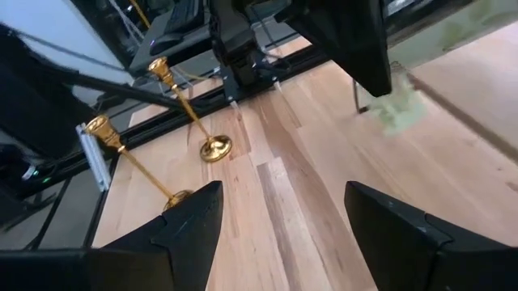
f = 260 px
Going 59 centimetres along the direction the fingers point: short of the gold candle stick holder seen at [216, 148] still? No.
Give the horizontal offset in the image from the fingertips to the gold candle stick holder seen at [216, 148]. [cm] No need to be exact. It comes to 10 centimetres to the left.
